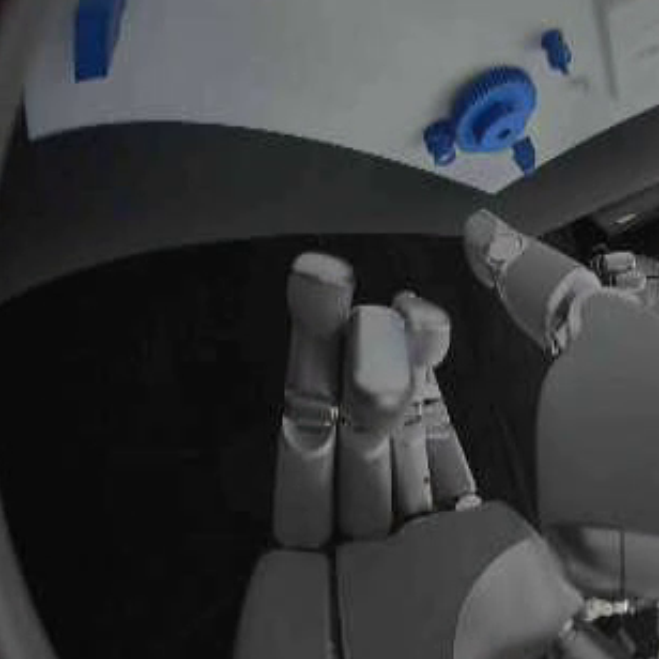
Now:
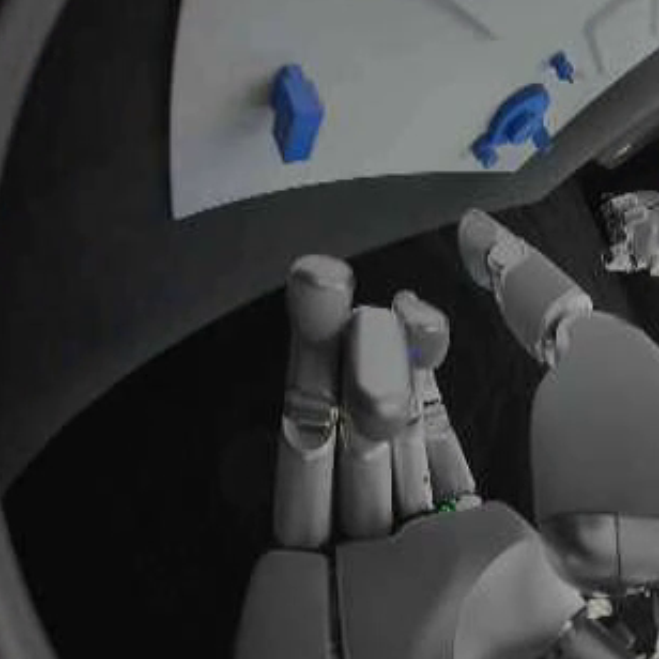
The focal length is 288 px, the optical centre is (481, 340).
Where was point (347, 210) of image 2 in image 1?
[255, 173]
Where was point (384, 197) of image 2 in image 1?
[307, 170]
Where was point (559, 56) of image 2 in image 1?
[554, 34]
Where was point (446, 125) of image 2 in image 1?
[381, 84]
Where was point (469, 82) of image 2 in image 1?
[411, 23]
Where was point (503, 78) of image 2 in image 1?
[469, 37]
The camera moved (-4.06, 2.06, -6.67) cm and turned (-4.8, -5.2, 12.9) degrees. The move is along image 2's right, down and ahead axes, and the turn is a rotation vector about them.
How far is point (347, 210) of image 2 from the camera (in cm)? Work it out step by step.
Same point in image 1: (255, 173)
Lens distortion: too large to triangulate
Estimated depth ~ 21.6 cm
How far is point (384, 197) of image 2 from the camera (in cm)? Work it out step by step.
Same point in image 1: (307, 170)
Lens distortion: too large to triangulate
Estimated depth ~ 24.0 cm
